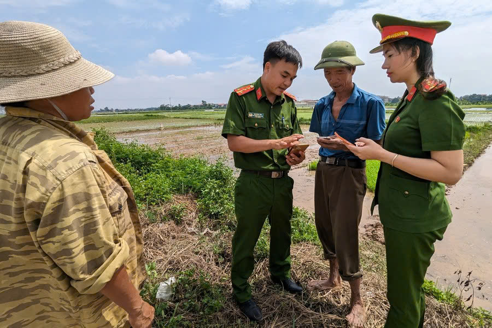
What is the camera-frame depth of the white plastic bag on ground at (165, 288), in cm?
238.1
